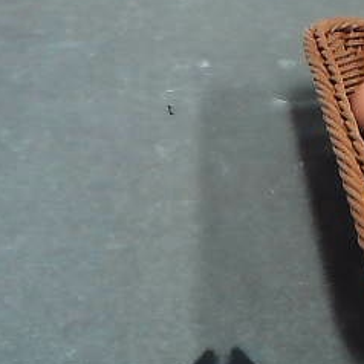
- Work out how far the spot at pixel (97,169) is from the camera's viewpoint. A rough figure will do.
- Roughly 0.42 m from the viewpoint.
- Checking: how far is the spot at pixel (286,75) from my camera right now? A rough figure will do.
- It's 0.55 m away.
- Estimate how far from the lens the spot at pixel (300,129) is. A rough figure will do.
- Maybe 0.47 m.
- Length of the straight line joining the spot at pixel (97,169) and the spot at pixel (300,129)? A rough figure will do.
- ~0.14 m
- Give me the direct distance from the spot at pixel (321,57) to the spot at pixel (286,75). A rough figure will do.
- About 0.14 m.
